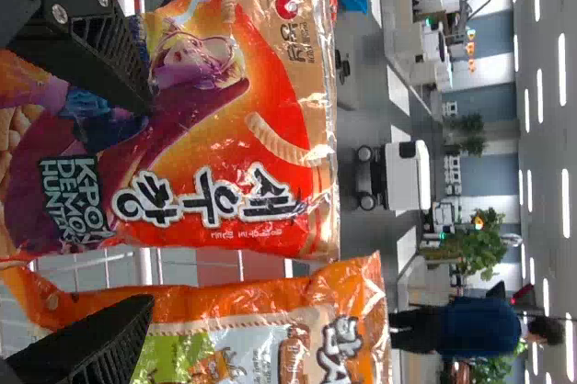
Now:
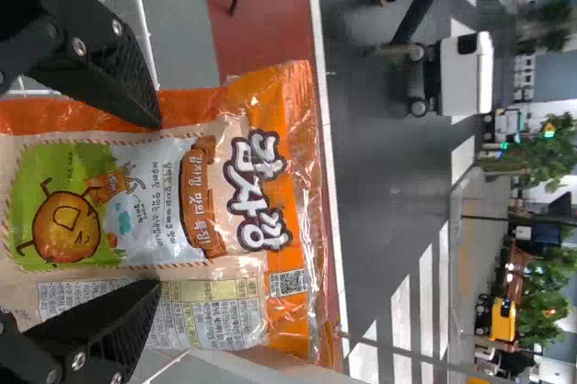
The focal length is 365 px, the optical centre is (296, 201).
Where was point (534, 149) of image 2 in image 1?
[467, 239]
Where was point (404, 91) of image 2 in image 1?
[353, 186]
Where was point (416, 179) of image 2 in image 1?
hidden
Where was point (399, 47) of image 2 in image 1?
[349, 148]
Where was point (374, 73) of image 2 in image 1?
hidden
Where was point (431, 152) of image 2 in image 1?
[378, 243]
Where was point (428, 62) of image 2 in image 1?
[374, 162]
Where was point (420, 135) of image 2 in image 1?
[368, 227]
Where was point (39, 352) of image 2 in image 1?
on the gripper
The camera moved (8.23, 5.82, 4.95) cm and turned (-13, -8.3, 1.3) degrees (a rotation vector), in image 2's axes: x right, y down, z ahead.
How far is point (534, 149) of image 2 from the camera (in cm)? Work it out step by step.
Same point in image 1: (467, 239)
Lens distortion: small
Corrected for the turn = (467, 239) rotated by (13, 8.3, -1.3) degrees = (538, 150)
Shift in x = 538 - 534 = 4 px, too small to triangulate
Depth by eye ~ 606.2 cm
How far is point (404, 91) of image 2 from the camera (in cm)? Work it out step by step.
Same point in image 1: (353, 186)
Lens distortion: small
Corrected for the turn = (353, 186) rotated by (13, 8.3, -1.3) degrees = (411, 97)
Shift in x = 411 - 404 = 7 px, too small to triangulate
Depth by eye ~ 344.4 cm
